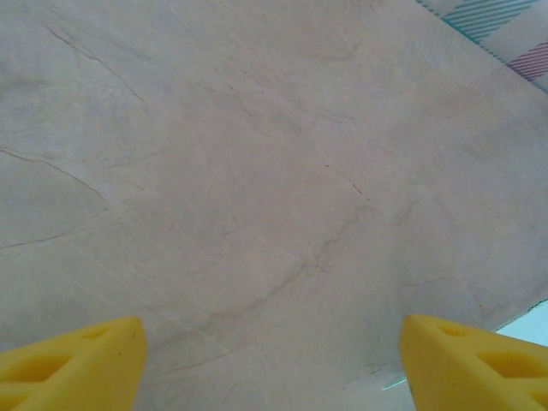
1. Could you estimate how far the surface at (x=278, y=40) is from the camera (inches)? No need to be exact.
around 9in
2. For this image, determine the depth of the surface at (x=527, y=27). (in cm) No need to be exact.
around 47cm
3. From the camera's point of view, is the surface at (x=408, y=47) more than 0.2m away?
yes
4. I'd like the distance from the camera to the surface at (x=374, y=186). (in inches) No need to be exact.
around 10in
